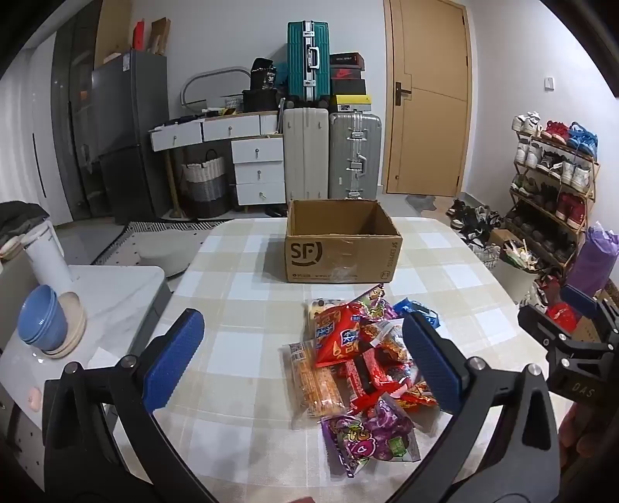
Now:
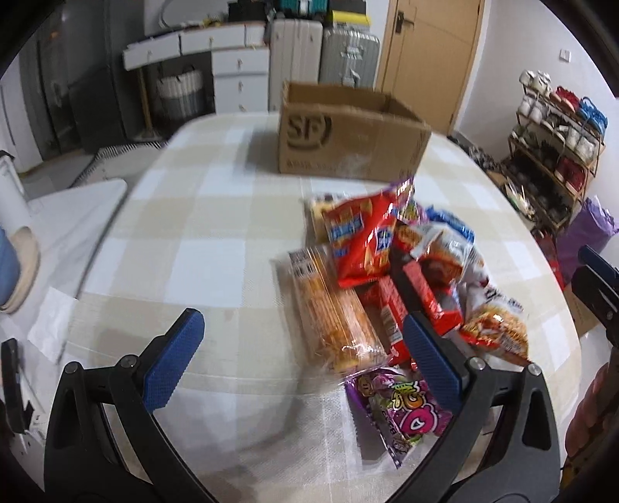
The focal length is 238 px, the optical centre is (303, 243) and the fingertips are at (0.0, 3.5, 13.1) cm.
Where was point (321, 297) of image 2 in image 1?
[306, 373]
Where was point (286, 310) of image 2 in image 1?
[287, 380]
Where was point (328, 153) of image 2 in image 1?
[322, 266]
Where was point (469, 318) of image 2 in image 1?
[414, 384]
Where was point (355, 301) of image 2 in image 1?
[327, 375]
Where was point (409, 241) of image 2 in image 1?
[371, 334]
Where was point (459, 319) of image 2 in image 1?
[404, 385]
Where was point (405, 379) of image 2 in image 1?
[358, 422]
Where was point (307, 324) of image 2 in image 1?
[297, 388]
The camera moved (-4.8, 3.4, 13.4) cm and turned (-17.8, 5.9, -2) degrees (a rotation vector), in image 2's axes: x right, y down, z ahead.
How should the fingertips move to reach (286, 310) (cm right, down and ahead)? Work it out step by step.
In image 1: (287, 380)
Lens distortion: too large to triangulate
Estimated depth: about 22.7 cm
Right of the camera: about -1.7 cm
Down from the camera: about 6.6 cm
Offset = (right, down, depth) - fingertips = (-1.7, 6.6, 22.7) - (0.0, 3.5, 13.1) = (-1.7, 3.1, 9.6) cm
Between the fingers? no
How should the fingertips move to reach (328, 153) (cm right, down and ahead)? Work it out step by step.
In image 1: (322, 266)
Lens distortion: too large to triangulate
Estimated depth: about 33.3 cm
Right of the camera: about 3.8 cm
Down from the camera: about -13.3 cm
Offset = (right, down, depth) - fingertips = (3.8, -13.3, 33.3) - (0.0, 3.5, 13.1) = (3.8, -16.8, 20.2) cm
Between the fingers? no
